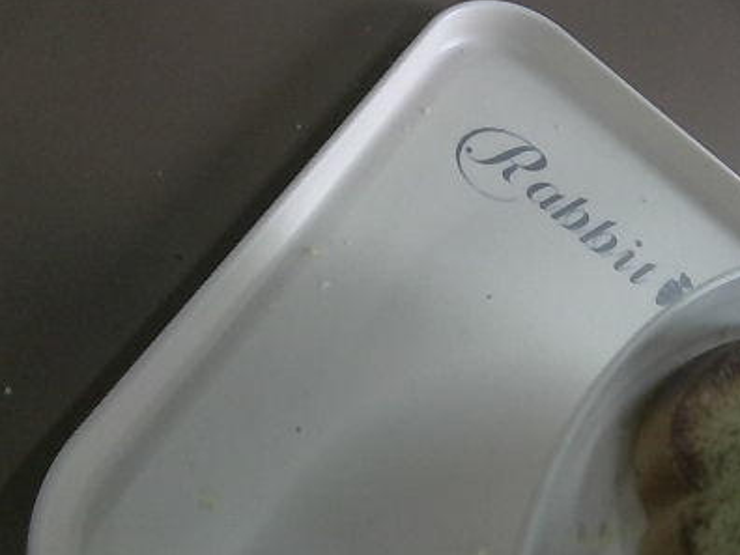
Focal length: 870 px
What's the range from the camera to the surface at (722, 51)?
approx. 332 mm
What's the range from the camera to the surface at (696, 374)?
approx. 178 mm
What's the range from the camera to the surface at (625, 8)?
approx. 321 mm
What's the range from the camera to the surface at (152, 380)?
approx. 208 mm
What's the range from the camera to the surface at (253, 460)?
approx. 216 mm
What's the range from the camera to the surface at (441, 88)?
approx. 276 mm
